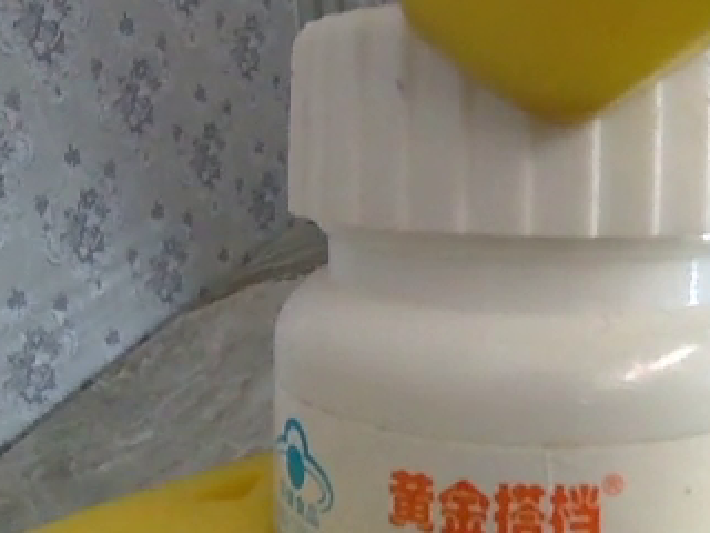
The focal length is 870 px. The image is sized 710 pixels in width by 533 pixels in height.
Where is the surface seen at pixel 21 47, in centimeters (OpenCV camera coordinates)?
(-17.9, -12.0, 49.7)

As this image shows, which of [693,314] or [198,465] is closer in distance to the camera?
[693,314]

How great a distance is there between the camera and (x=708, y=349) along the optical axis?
59 mm

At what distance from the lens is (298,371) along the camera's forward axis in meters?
0.067

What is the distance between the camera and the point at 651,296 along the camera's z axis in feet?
0.193

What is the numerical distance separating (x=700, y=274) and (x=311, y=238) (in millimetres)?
681

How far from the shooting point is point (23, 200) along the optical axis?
52.5 cm

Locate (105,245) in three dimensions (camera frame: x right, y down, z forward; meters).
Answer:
(-0.156, -0.015, 0.588)

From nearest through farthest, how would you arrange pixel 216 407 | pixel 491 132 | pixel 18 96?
1. pixel 491 132
2. pixel 18 96
3. pixel 216 407

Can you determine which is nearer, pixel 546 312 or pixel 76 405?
pixel 546 312

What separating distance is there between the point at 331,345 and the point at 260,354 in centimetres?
55.2

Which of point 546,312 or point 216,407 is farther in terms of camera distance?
point 216,407

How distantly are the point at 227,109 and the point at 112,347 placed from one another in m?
0.185

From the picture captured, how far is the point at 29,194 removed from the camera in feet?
1.735

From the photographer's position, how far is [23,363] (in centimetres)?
55.5

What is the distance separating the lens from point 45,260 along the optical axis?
0.551 m

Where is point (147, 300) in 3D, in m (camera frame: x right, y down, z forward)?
(-0.139, 0.022, 0.635)

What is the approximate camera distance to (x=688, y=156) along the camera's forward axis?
5.5cm

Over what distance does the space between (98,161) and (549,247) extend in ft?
1.767

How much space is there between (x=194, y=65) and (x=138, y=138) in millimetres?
69

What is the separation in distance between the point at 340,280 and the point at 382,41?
0.061ft

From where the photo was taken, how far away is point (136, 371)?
0.605 meters

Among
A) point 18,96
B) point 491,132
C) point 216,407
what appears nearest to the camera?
point 491,132
